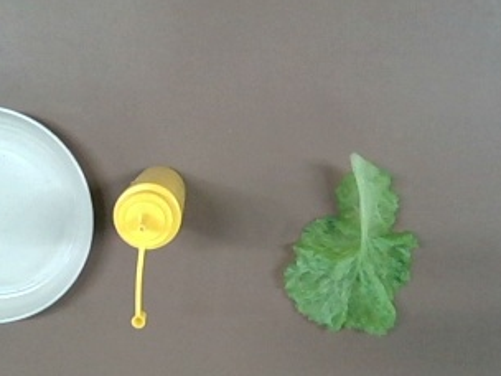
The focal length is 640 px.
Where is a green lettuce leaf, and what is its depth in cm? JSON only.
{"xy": [350, 267], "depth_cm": 57.8}
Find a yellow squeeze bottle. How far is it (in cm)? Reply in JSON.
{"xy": [149, 210], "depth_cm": 43.8}
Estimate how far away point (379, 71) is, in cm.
57.1
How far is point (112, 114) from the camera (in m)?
0.578
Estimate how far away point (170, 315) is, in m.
0.607
